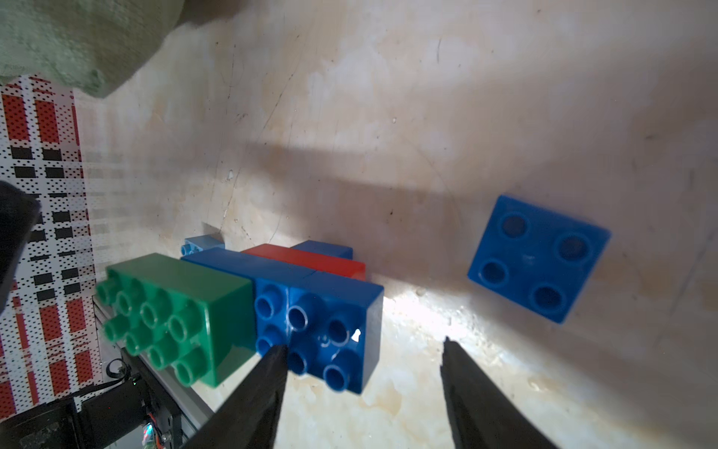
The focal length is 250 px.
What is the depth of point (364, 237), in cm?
14.5
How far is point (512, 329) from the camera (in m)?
0.11
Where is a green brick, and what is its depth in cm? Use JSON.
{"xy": [174, 314], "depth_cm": 8.3}
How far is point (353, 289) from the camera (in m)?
0.10
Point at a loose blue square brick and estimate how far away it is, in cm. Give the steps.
Position in the image: (538, 258)
Edge pixels: (512, 301), (556, 212)
Span in pixels = √((556 − 512)² + (301 − 212)²) = 99 px
True span ≈ 3.1 cm
Depth = focal length × true span / span in pixels = 250 × 3.1 / 99 = 7.8 cm
